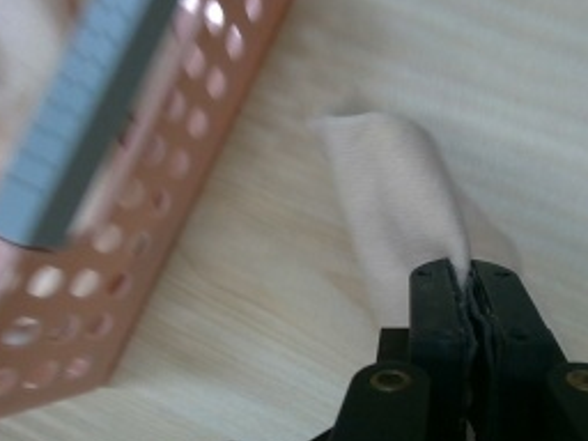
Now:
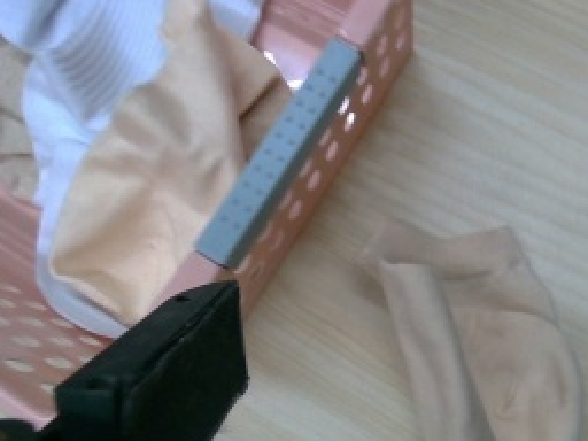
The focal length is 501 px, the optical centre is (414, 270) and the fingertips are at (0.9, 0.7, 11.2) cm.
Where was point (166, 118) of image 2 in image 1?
out of view
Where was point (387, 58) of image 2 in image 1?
out of view
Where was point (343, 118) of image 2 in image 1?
[222, 36]
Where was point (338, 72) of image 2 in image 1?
out of view
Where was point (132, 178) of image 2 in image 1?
out of view
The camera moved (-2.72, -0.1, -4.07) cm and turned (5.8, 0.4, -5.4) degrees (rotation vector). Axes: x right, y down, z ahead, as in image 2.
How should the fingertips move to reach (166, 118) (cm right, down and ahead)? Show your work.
Same point in image 1: out of view, so can't triangulate
Depth ≈ 18.5 cm
Right of the camera = (x - centre x) × depth / focal length = (166 - 414) × 18.5 / 501 = -9.2 cm
Down from the camera = (y - centre y) × depth / focal length = (118 - 270) × 18.5 / 501 = -5.6 cm
Offset = (right, down, depth) - fingertips = (-9.2, -5.6, 18.5) - (0.9, 0.7, 11.2) = (-10.1, -6.3, 7.3) cm
If I closed now, would that point be between the fingertips? no
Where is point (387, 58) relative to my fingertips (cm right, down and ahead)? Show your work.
Same point in image 1: out of view, so can't triangulate
Depth ≈ 21.8 cm
Right of the camera = (x - centre x) × depth / focal length = (387 - 414) × 21.8 / 501 = -1.2 cm
Down from the camera = (y - centre y) × depth / focal length = (58 - 270) × 21.8 / 501 = -9.2 cm
Offset = (right, down, depth) - fingertips = (-1.2, -9.2, 21.8) - (0.9, 0.7, 11.2) = (-2.1, -9.9, 10.6) cm
If I closed now, would that point be between the fingertips? no
